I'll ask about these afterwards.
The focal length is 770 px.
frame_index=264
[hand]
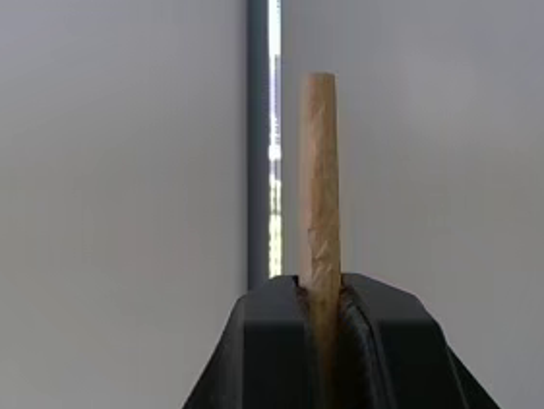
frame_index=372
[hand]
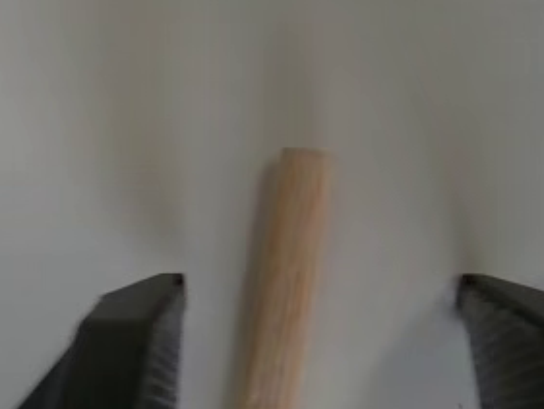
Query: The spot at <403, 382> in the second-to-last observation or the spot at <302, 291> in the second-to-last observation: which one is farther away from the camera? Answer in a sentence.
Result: From the camera's viewpoint, the farther of the spot at <403, 382> in the second-to-last observation and the spot at <302, 291> in the second-to-last observation is the spot at <302, 291> in the second-to-last observation.
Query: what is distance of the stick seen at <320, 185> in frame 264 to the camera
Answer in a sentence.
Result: The stick seen at <320, 185> in frame 264 appears at a camera distance of 95 millimetres.
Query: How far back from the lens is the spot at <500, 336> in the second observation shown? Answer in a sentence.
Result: The camera sees the spot at <500, 336> in the second observation shown at a depth of 94 millimetres.
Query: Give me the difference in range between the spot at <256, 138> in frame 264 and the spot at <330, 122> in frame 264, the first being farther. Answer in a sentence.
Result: The range offset of the spot at <256, 138> in frame 264 beyond the spot at <330, 122> in frame 264 is 650 millimetres.
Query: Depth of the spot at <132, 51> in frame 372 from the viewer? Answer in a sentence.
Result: The distance between the camera and the spot at <132, 51> in frame 372 comes out to 106 millimetres.
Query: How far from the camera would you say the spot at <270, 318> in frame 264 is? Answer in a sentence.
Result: The distance from the camera to the spot at <270, 318> in frame 264 is 76 millimetres.
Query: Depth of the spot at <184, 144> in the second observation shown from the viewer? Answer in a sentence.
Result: The estimated depth of the spot at <184, 144> in the second observation shown from the camera is 104 millimetres.
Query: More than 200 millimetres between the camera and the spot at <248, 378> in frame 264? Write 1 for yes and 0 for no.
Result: 0
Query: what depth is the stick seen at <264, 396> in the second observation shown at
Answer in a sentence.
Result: The camera is separated from the stick seen at <264, 396> in the second observation shown by 99 millimetres.
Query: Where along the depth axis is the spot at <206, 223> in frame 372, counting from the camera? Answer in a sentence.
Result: Seen from the camera, the spot at <206, 223> in frame 372 lies at a depth of 102 millimetres.
